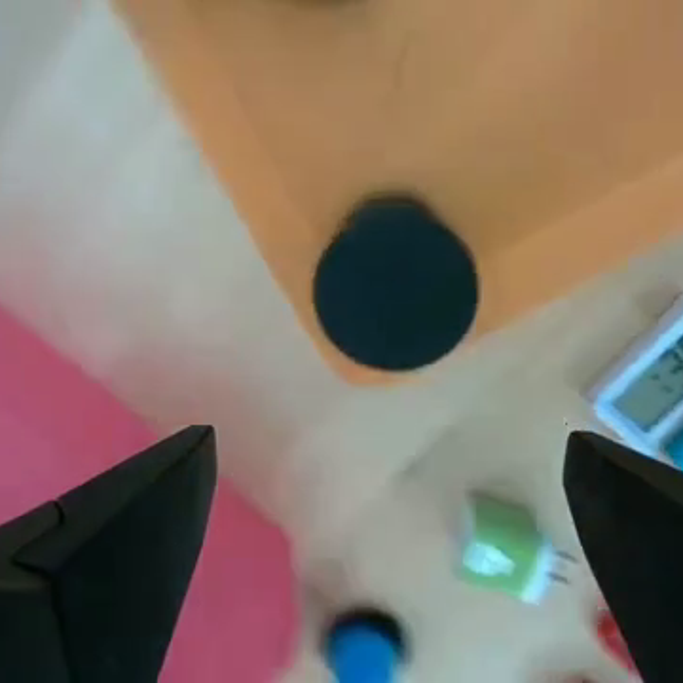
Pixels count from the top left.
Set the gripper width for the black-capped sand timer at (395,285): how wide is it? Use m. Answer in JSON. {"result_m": 0.046}
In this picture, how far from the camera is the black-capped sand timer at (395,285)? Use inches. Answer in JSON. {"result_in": 6.7}
